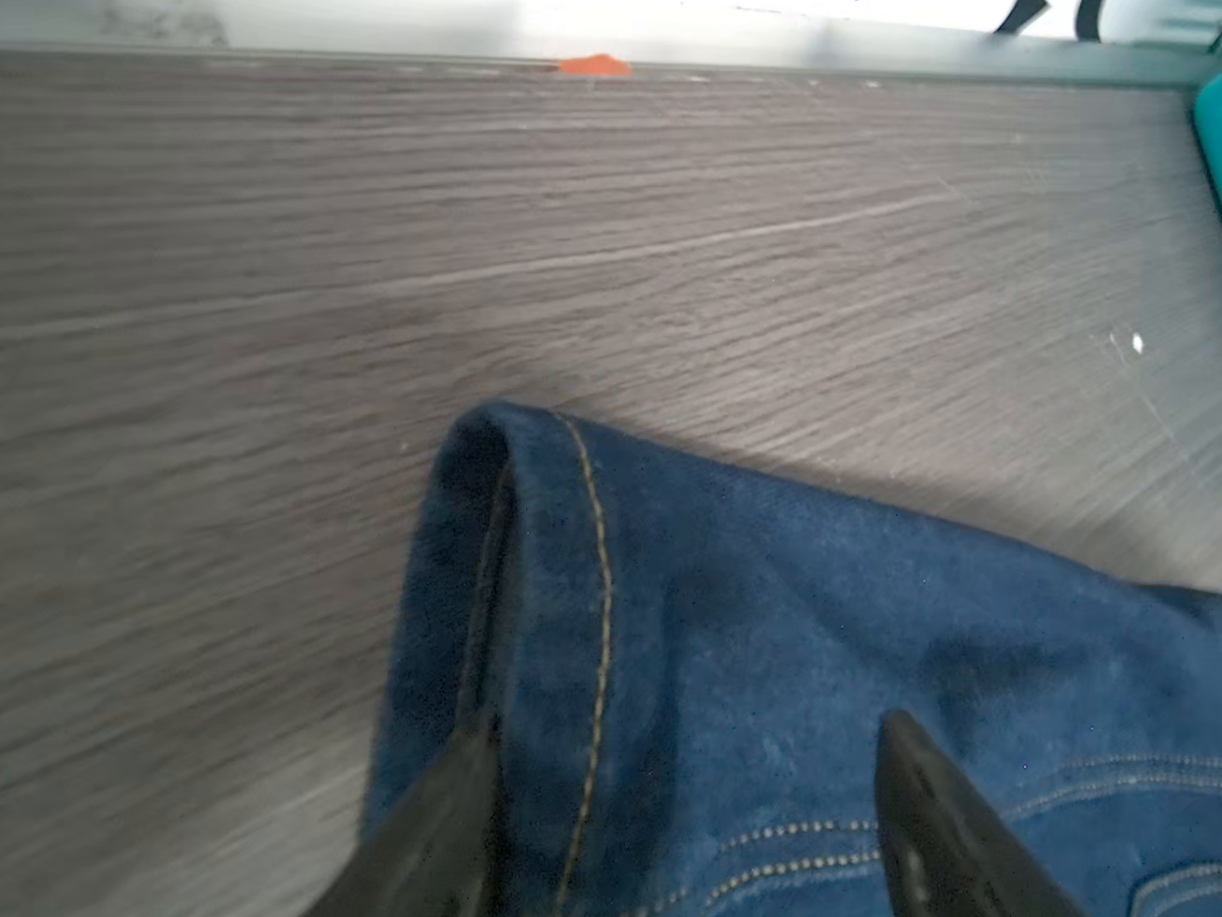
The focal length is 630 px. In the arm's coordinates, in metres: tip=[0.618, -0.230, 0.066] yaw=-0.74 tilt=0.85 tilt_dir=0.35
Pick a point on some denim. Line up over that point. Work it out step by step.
Denim: at (689, 617)
Where the gripper would land: (648, 742)
Error right in the image ≈ 0.012 m
Error up in the image ≈ 0.018 m
Image right, in the arm's axes = (cos(yaw), sin(yaw)) = (cos(-0.74), sin(-0.74)) = (0.738, -0.674)
Image up, in the arm's axes = (-sin(yaw), cos(yaw)) = (0.674, 0.738)
Move = error right × image right + error up × image up = 0.012 × (0.738, -0.674) + 0.018 × (0.674, 0.738) = (0.021, 0.005) m
New position = tip + move = (0.618, -0.230) + (0.021, 0.005) = (0.639, -0.225) m
Length of the move = √(0.021² + 0.005²) = 0.022 m
Lined up before the move (within 0.02 m)? 0.022 ≥ 0.02, so no
